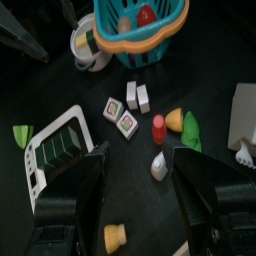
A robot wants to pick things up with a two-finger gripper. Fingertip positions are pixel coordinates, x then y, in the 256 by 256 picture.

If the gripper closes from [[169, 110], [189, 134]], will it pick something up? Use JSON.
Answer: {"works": false, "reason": "misses"}

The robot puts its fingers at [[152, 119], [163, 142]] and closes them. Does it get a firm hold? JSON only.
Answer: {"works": true}

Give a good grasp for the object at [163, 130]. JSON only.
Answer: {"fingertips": [[147, 130], [171, 128]]}

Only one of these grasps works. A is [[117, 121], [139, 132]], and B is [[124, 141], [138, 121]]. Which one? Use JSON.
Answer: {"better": "B", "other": "blocked"}

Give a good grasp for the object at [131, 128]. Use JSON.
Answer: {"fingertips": [[119, 138], [136, 115]]}

